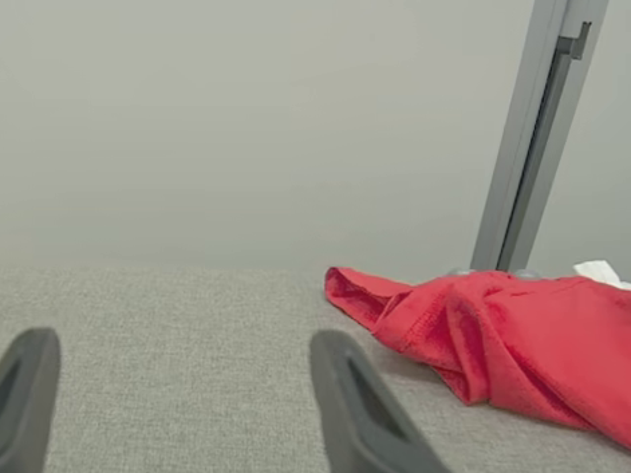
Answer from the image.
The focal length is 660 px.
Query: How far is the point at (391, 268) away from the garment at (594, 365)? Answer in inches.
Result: 17.6
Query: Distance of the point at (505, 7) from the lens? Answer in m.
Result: 0.665
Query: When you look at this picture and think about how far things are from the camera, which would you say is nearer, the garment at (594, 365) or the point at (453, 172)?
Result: garment at (594, 365)
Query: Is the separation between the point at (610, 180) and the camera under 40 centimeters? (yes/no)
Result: No.
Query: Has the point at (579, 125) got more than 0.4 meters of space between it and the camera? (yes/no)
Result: Yes.
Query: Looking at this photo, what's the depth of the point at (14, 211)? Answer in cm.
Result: 70.8
